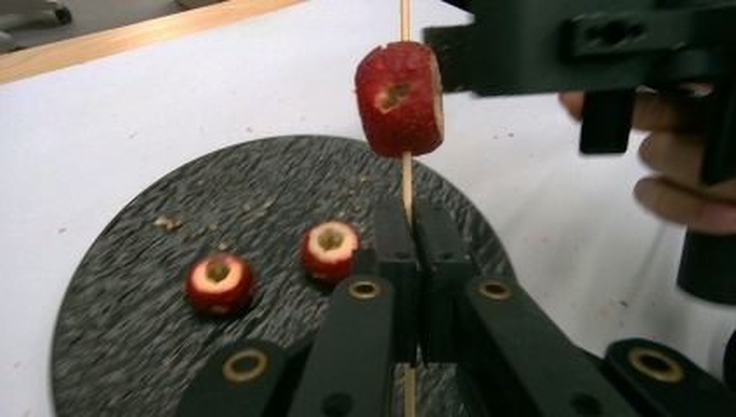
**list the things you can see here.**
black gripper, wooden skewer, red food pieces, dark round plate, white table, part of a hand

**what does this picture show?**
a black gripper is holding a thin wooden stick with a red piece of food on it, above a dark round plate.

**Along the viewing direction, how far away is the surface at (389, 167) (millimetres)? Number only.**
241

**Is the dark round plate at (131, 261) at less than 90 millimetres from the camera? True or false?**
False

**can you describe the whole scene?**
a dark round plate with two red, hollowed pieces of food and some crumbs sits on a white surface. above it, a black gripper holds a wooden skewer with another red piece on it. at the right, a hand is partly visible behind more black equipment.

